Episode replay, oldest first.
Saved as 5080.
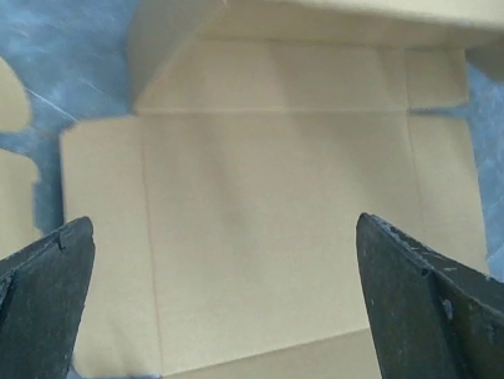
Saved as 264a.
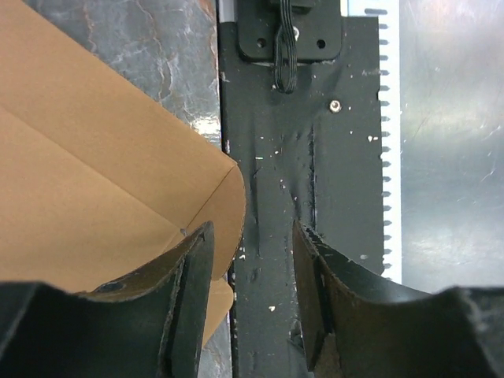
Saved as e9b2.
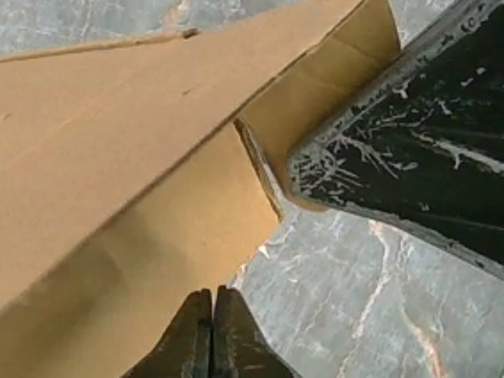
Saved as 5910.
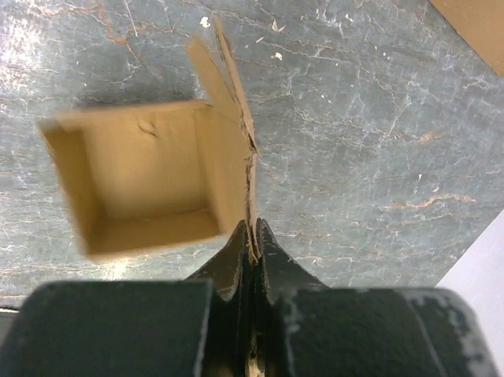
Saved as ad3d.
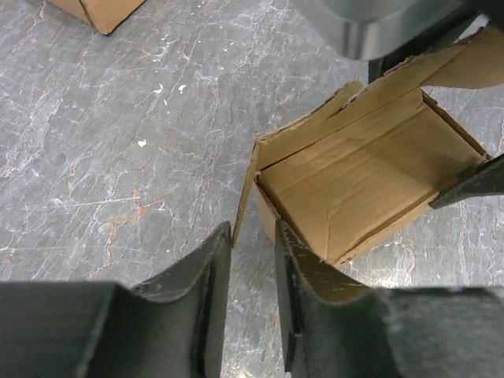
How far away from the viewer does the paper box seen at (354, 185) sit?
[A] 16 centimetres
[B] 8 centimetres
A
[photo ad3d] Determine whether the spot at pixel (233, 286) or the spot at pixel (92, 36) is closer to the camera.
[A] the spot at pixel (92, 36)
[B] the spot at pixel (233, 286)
B
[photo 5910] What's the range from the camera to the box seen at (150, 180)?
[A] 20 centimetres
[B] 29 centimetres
B
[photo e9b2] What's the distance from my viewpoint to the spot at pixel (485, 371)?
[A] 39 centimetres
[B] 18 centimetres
A
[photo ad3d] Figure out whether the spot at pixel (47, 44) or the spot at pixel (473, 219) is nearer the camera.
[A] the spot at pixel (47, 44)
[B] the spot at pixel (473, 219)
B
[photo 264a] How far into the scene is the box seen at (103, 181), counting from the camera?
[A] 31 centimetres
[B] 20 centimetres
B
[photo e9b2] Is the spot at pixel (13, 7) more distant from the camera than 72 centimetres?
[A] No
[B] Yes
A
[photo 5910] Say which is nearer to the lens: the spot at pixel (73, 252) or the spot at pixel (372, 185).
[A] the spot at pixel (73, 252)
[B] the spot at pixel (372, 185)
A
